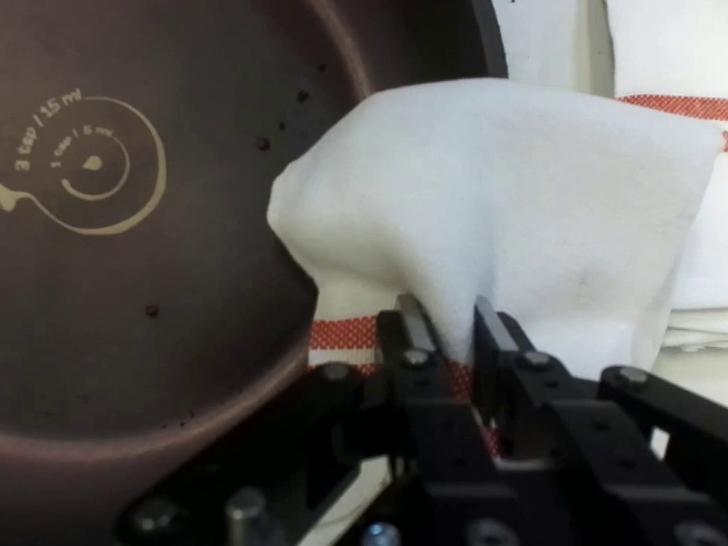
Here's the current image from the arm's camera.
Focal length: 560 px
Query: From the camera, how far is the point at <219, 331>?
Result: It's 225 millimeters away.
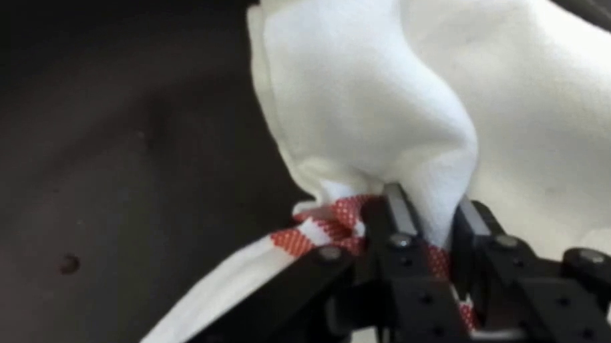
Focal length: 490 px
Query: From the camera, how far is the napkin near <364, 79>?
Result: It's 143 millimeters away.
